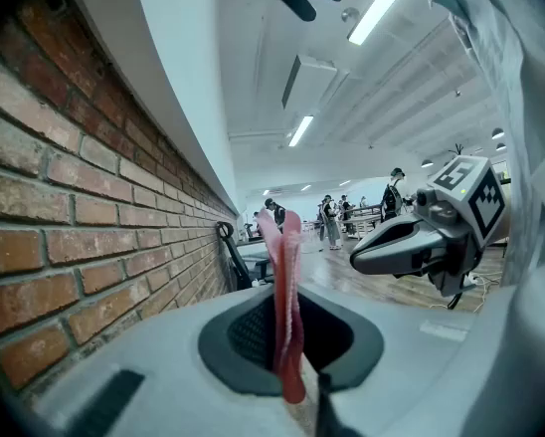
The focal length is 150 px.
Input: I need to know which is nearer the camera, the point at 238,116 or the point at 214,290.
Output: point at 214,290
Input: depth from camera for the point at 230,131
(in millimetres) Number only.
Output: 2802
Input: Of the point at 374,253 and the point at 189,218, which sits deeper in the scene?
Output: point at 189,218
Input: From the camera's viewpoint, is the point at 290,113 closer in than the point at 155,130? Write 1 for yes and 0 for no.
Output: 0
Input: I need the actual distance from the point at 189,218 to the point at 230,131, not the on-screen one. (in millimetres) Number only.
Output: 2780
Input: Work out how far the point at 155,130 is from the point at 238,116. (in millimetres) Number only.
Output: 2729
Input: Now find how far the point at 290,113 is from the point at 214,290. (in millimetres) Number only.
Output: 3237
